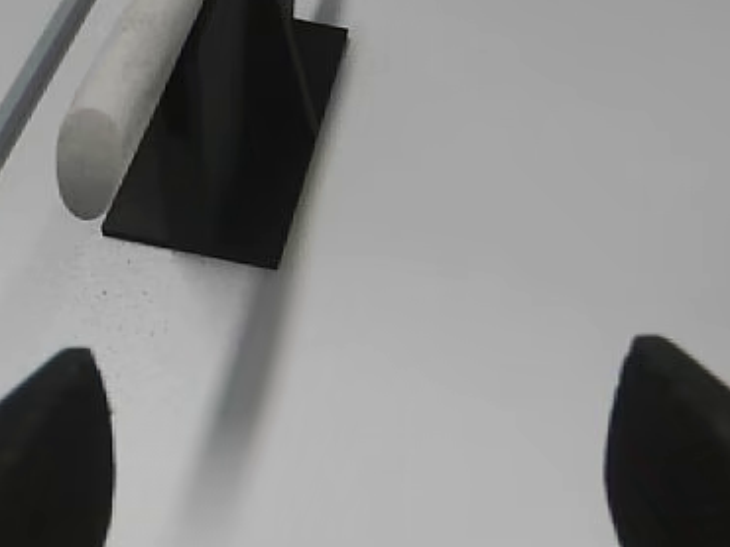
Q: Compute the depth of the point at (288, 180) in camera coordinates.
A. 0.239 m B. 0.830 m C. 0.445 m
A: C.
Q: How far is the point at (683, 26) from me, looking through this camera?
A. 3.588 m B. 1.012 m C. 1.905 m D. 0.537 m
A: D.
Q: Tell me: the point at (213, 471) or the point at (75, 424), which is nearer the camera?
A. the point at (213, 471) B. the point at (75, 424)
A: B.
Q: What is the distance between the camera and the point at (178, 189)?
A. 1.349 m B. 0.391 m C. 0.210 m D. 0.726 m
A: B.
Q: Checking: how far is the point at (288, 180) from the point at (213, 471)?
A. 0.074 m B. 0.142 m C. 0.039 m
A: B.
